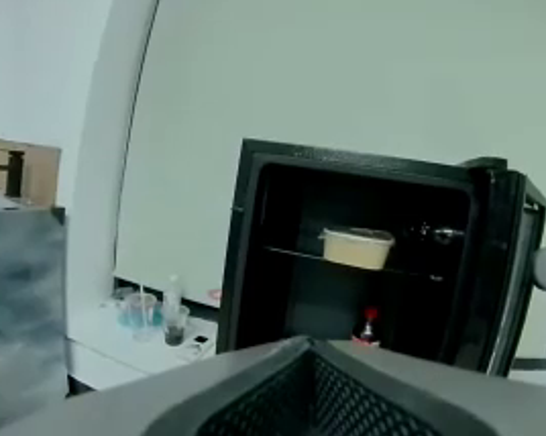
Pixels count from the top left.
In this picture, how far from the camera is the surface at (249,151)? I'd estimate 45.9 cm.
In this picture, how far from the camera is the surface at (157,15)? I'd estimate 108.7 cm.
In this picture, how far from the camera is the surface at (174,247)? I'd estimate 114.5 cm.
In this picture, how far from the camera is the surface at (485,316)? I'd estimate 34.2 cm.
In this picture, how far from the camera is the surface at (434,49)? I'd estimate 85.1 cm.
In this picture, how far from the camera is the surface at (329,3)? I'd estimate 92.3 cm.
